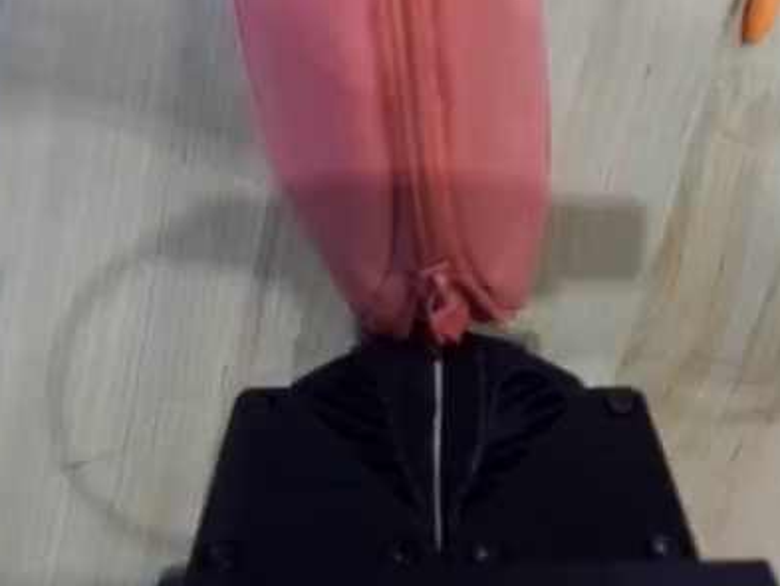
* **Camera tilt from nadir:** 12°
